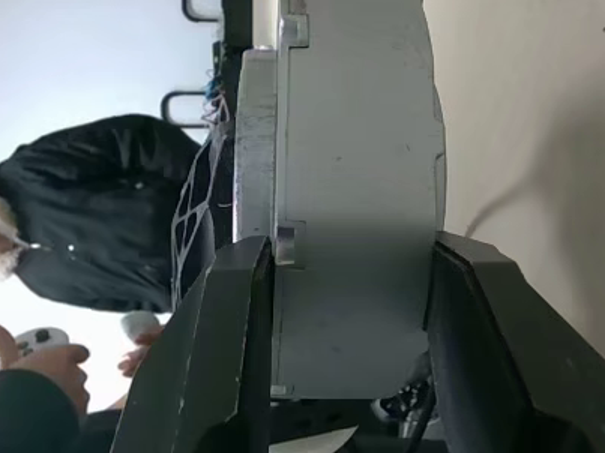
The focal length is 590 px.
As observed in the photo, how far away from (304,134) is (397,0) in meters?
0.04

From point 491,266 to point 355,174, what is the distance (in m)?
0.02

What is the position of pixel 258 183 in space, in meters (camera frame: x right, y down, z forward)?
(-0.008, -0.007, 0.100)

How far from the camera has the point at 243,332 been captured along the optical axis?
70 mm

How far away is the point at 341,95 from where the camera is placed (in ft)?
0.32

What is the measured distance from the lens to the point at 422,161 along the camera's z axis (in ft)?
0.31

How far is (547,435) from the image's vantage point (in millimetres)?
64

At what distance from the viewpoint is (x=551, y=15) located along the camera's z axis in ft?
0.68

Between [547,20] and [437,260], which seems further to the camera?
[547,20]

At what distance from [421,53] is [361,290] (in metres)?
0.04

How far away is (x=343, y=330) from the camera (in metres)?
0.10

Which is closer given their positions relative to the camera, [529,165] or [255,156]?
[255,156]

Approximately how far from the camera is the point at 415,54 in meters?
0.10

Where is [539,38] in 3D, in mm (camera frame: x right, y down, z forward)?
(86, -68, 214)

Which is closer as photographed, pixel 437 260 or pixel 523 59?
pixel 437 260

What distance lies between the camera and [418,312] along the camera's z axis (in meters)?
0.10

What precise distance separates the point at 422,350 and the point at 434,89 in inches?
1.72
